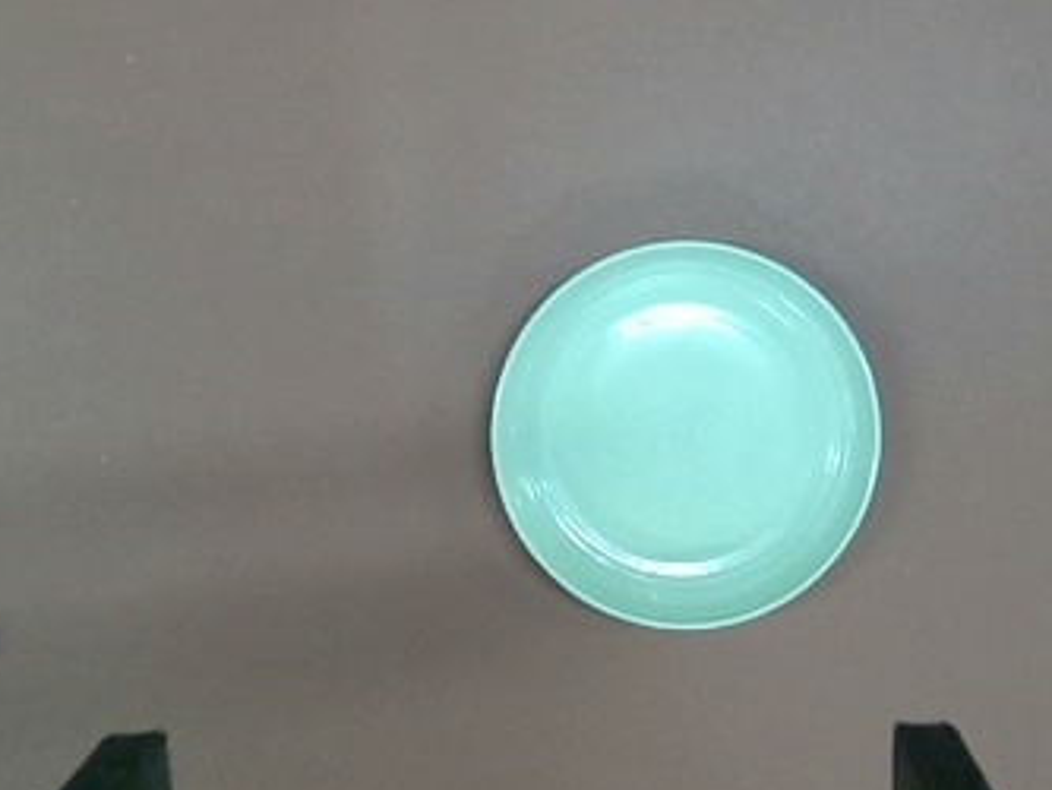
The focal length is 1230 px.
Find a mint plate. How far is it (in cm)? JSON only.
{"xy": [687, 437], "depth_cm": 64.1}
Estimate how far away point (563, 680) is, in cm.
64.8
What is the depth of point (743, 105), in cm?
64.2
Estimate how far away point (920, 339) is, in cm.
64.4
